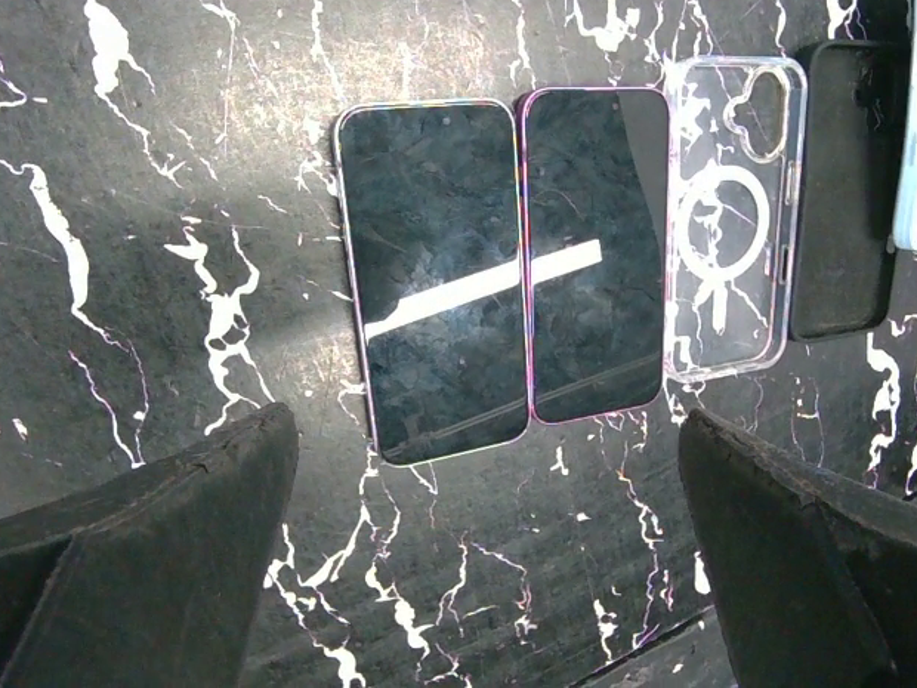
Left or right: where is the black case at x=858, y=70 relative to the jaws?
(A) right (B) left
-> (A)
Would the black case at x=858, y=70 remain out ahead of the end effector after it moves 10 cm forward?
(A) No (B) Yes
-> (B)
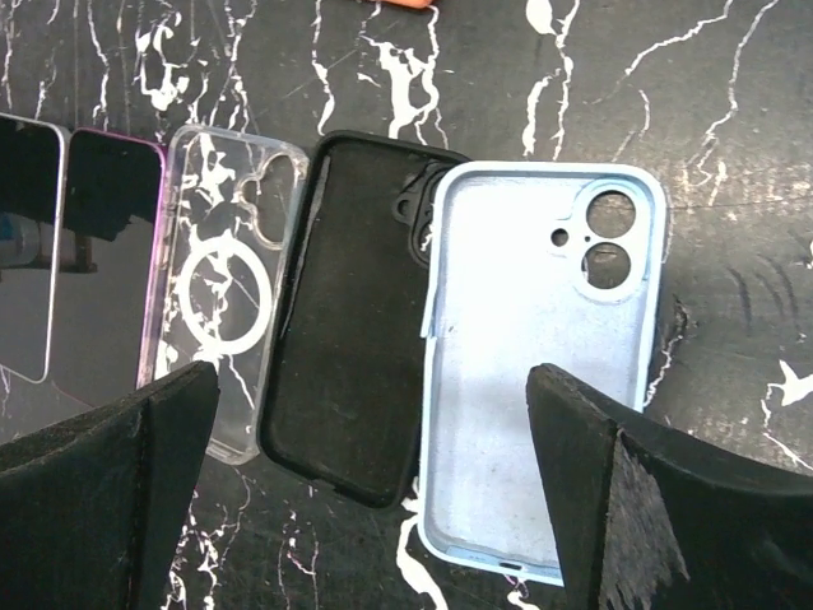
Left or right: where is the dark phone at x=110, y=228 relative to the jaws?
(A) right (B) left
-> (B)
Would the black phone at x=24, y=144 remain out ahead of the end effector after it moves 10 cm forward?
(A) No (B) Yes
-> (B)
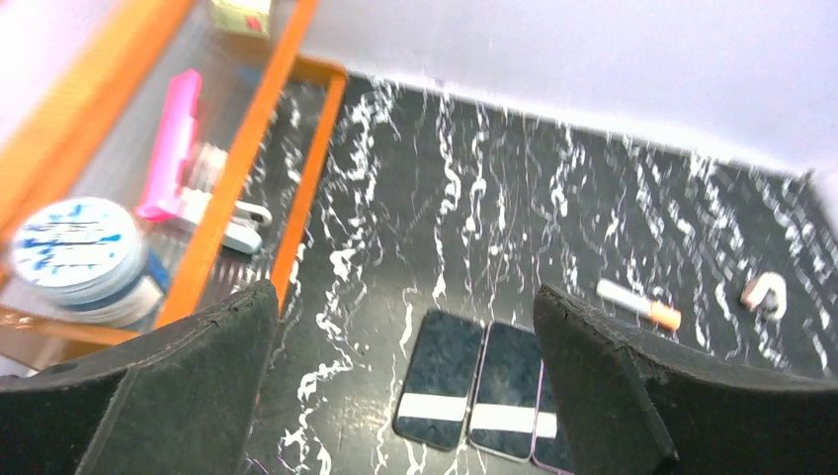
Left or right: where is the dark phone at x=550, y=454 relative to the jaws?
(A) right (B) left
-> (A)
Would the dark phone at x=550, y=454 remain out ahead of the end effector after it moves 1 cm forward?
(A) Yes (B) No
-> (A)
